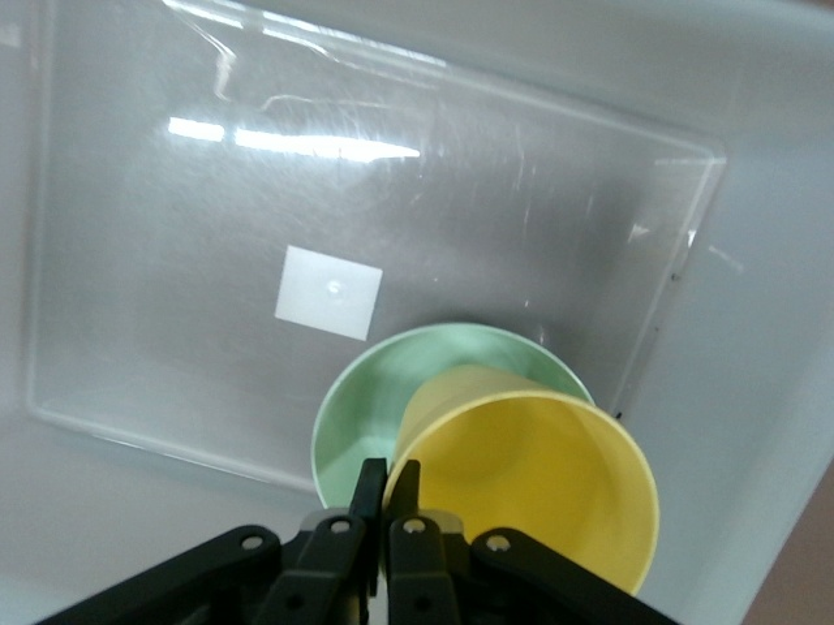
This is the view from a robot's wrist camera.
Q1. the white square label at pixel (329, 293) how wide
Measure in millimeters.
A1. about 46 mm

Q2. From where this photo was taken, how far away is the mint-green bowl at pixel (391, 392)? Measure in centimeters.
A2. about 22.5 cm

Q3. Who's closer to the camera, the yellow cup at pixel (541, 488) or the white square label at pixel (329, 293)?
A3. the yellow cup

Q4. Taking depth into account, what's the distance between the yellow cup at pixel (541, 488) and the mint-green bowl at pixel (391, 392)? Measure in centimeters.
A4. about 7.4 cm

